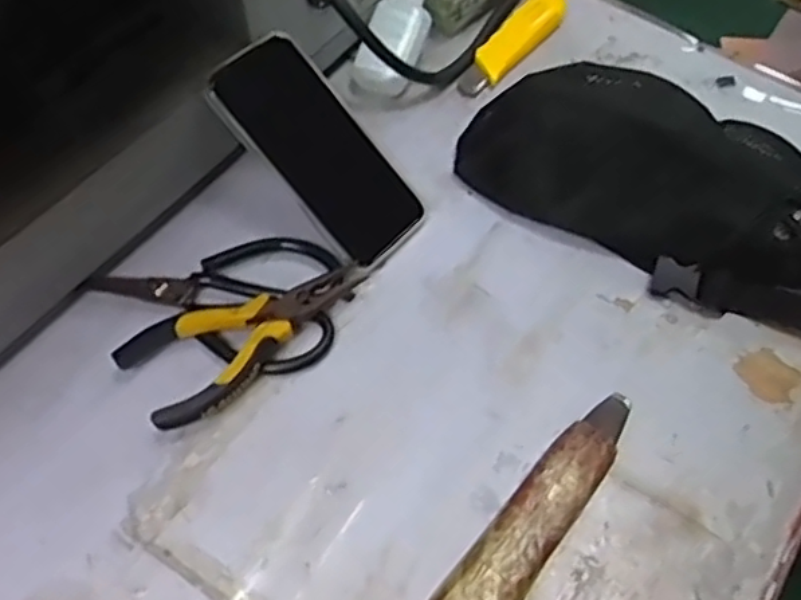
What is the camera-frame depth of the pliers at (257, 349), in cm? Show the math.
Edge pixels: (113, 358), (370, 269)
True size across the view ≈ 17.7 cm
Apparent size = √((370 − 113)² + (358 − 269)²) = 272 px
Focal length ≈ 800 px
Depth = focal length × true size / apparent size = 800 × 17.7 / 272 = 52.1 cm
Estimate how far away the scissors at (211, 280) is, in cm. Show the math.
Edge pixels: (99, 291), (313, 242)
True size across the view ≈ 14.7 cm
Apparent size = √((313 − 99)² + (291 − 242)²) = 220 px
Depth = focal length × true size / apparent size = 800 × 14.7 / 220 = 53.5 cm
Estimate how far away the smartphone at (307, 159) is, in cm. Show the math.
Edge pixels: (233, 55), (399, 246)
True size across the view ≈ 17.4 cm
Apparent size = √((399 − 233)² + (246 − 55)²) = 253 px
Depth = focal length × true size / apparent size = 800 × 17.4 / 253 = 55.0 cm
